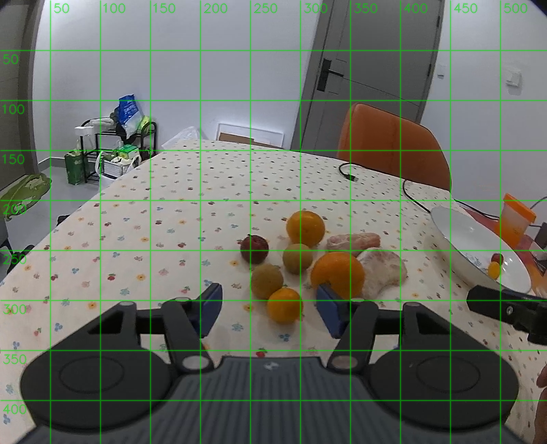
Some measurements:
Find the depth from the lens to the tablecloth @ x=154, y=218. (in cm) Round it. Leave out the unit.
25
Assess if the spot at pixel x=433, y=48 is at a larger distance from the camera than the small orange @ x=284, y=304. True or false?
true
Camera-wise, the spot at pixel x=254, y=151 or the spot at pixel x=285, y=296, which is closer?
spot at pixel x=285, y=296
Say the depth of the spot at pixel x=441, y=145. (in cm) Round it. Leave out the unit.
127
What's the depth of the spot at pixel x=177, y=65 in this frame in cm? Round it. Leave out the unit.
142
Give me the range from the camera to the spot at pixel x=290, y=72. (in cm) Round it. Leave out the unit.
145
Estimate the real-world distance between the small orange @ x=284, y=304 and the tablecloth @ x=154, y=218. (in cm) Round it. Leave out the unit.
17
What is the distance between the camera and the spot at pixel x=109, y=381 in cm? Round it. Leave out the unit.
4
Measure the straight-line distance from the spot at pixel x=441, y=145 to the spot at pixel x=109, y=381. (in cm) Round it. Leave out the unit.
174
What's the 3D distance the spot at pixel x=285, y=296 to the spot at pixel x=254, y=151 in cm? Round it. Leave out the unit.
41
